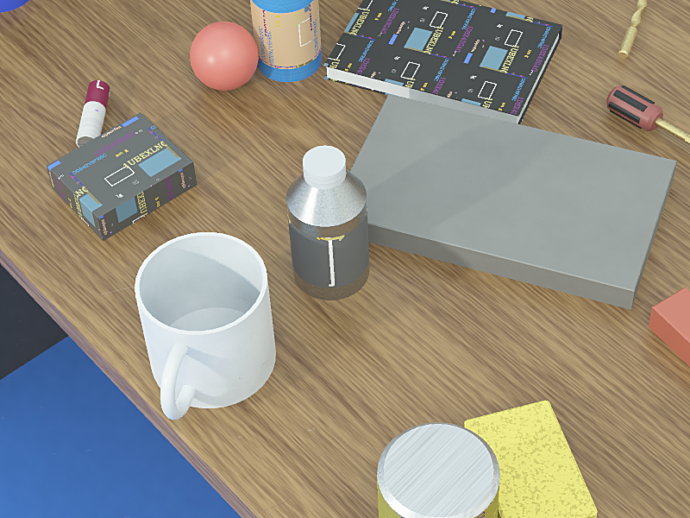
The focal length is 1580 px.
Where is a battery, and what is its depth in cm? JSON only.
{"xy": [93, 111], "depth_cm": 129.1}
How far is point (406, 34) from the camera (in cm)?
134.0
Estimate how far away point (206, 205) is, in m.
1.244
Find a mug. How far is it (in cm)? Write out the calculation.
Location: (205, 300)
Opposite edges: (190, 234), (227, 405)
Span in pixels = √((227 − 190)² + (405 − 234)²) = 175 px
True span ≈ 12.3 cm
Depth = focal length × true span / span in pixels = 1580 × 12.3 / 175 = 111.1 cm
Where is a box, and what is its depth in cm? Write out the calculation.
Location: (512, 199)
Opposite edges: (355, 160), (655, 235)
Span in pixels = √((655 − 355)² + (235 − 160)²) = 309 px
True span ≈ 23.8 cm
Depth = focal length × true span / span in pixels = 1580 × 23.8 / 309 = 121.7 cm
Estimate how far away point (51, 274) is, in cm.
120.3
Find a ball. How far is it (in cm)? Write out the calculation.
Location: (223, 55)
Opposite edges: (200, 31), (248, 79)
Span in pixels = √((248 − 200)² + (79 − 31)²) = 68 px
True span ≈ 5.5 cm
Depth = focal length × true span / span in pixels = 1580 × 5.5 / 68 = 127.8 cm
